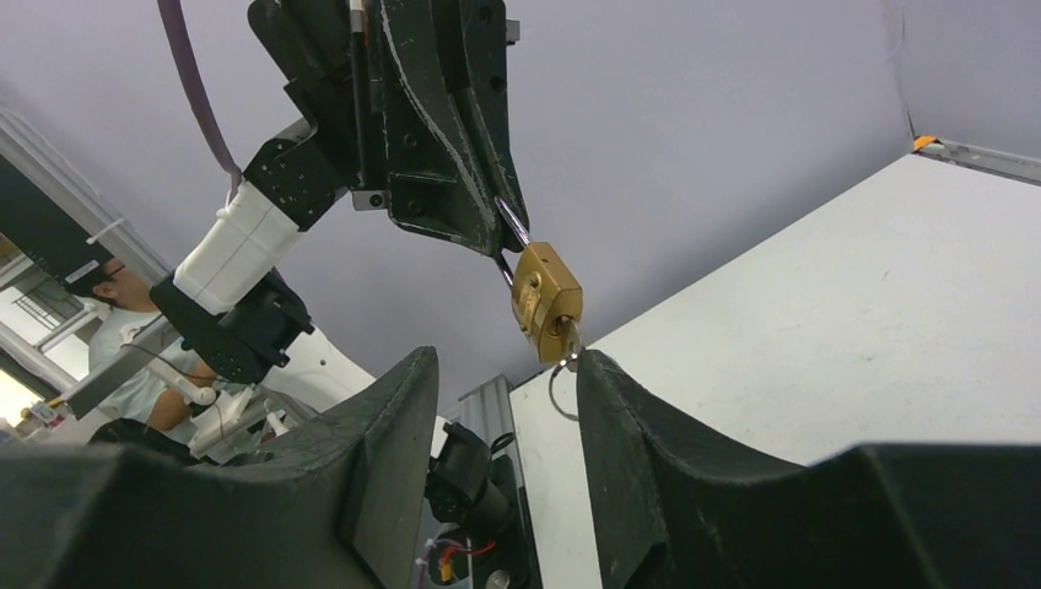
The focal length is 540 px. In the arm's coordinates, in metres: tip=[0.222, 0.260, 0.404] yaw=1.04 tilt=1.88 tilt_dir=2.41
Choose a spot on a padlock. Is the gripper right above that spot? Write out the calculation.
Padlock: pixel (546, 298)
Spot straight below the gripper: below the picture
Error right in the picture ≈ 0.015 m
Error up in the picture ≈ 0.016 m
Picture right, in the arm's axes = (cos(yaw), sin(yaw)) = (cos(1.04), sin(1.04)) = (0.506, 0.862)
Picture up, in the arm's axes = (-sin(yaw), cos(yaw)) = (-0.862, 0.506)
Move = error right * picture right + error up * picture up = 0.015 * (0.506, 0.862) + 0.016 * (-0.862, 0.506) = (-0.006, 0.021) m
Target = tip + move = (0.222, 0.260) + (-0.006, 0.021) = (0.216, 0.281) m
Length of the move = sqrt((-0.006)^2 + 0.021^2) = 0.022 m
Lined up (within 0.02 m)? 0.022 >= 0.02, so no
